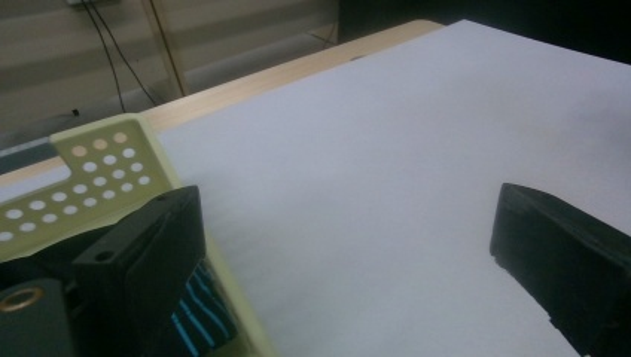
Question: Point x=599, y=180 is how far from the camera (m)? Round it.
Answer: 0.31 m or so.

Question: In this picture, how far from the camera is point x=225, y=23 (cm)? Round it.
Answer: Somewhere near 143 cm.

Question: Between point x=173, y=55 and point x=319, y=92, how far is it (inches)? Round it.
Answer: The distance is about 46 in.

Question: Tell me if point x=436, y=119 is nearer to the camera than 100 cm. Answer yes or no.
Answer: Yes.

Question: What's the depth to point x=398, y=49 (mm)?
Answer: It's about 536 mm away.

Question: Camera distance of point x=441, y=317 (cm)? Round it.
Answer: Looks like 22 cm.

